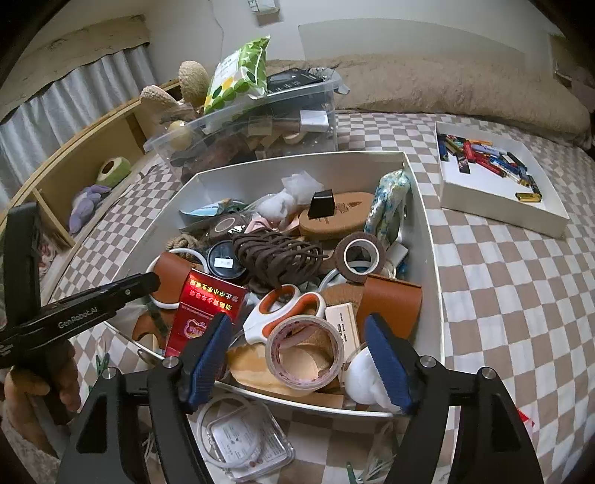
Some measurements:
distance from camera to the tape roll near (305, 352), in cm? 14.6 cm.
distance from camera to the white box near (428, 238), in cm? 14.3 cm.
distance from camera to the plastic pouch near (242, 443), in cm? 16.0 cm.
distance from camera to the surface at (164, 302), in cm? 20.9 cm.
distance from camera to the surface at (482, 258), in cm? 23.5 cm.
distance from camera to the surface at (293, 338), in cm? 14.7 cm.
